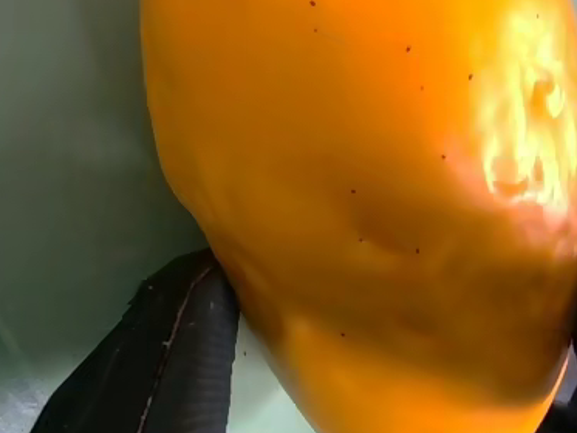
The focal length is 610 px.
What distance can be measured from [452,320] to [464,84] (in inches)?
1.20

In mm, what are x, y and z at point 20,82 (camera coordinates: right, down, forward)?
(-33, -17, 79)

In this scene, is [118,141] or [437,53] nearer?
[437,53]

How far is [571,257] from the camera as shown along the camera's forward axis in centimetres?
8.2

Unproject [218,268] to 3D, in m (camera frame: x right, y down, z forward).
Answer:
(-0.010, 0.008, 0.091)

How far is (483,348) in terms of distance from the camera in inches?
3.15

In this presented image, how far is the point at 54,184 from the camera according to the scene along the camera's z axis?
8.3 cm

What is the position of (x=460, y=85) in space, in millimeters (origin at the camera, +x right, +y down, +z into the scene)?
(19, -14, 66)

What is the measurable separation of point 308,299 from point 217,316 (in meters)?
0.016

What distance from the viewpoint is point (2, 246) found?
0.081 meters

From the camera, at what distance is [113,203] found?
88 mm

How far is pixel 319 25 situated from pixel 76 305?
5.2cm

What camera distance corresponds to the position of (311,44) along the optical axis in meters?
0.064

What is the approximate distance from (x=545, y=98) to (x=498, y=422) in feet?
0.153

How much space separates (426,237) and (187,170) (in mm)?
32

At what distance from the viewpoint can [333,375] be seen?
84mm

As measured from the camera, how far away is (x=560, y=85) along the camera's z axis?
75mm

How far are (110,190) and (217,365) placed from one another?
0.029 m

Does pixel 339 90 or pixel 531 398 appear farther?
pixel 531 398

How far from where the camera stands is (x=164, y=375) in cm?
7.0

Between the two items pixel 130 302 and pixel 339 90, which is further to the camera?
pixel 130 302
